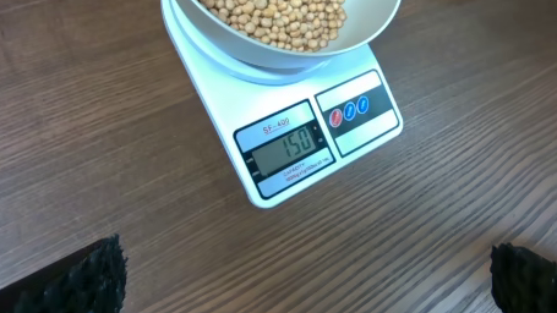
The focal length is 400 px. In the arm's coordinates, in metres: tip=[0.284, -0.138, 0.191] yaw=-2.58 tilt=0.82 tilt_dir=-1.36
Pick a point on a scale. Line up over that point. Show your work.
Scale: pixel (299, 119)
Going straight down, the gripper lands at: (215, 249)
Offset right in the picture: about 0.054 m
Offset up in the picture: about 0.096 m
Picture right, in the arm's axes = (cos(yaw), sin(yaw)) = (cos(-2.58), sin(-2.58)) = (-0.846, -0.533)
Picture up, in the arm's axes = (-sin(yaw), cos(yaw)) = (0.533, -0.846)
Move = offset right * picture right + offset up * picture up = 0.054 * (-0.846, -0.533) + 0.096 * (0.533, -0.846) = (0.005, -0.110) m
New position = tip + move = (0.284, -0.138) + (0.005, -0.110) = (0.289, -0.248) m
Length of the move = sqrt(0.005^2 + (-0.110)^2) = 0.110 m
Lined up already (within 0.02 m)? 0.110 >= 0.02, so no
